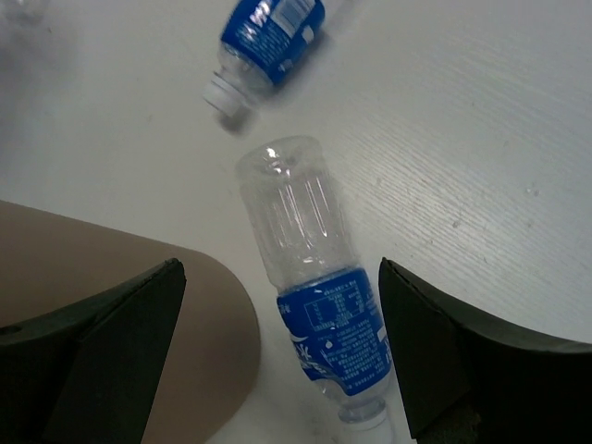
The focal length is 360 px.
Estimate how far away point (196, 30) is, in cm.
35.9
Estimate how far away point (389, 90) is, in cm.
29.2
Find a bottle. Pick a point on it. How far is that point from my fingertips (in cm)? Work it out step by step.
Where the fingertips would meet: at (280, 267), depth ~ 14.9 cm
Bottle: at (329, 314), depth ~ 21.7 cm
Forward = object depth - fingertip depth = 21.7 - 14.9 = 6.8 cm
Right of the fingertips ~ 2.6 cm
Down from the fingertips ~ 3.5 cm
Distance = sqrt(forward**2 + right**2 + down**2) = sqrt(6.8**2 + 2.6**2 + 3.5**2) = 8.1 cm
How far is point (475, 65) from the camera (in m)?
0.275
